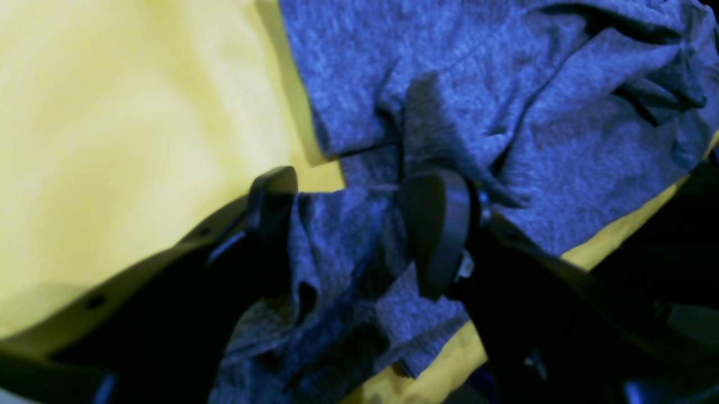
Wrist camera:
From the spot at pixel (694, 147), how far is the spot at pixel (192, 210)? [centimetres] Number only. 37
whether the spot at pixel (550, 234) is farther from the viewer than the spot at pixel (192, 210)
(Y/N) Y
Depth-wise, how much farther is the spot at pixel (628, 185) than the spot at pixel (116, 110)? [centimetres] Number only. 12
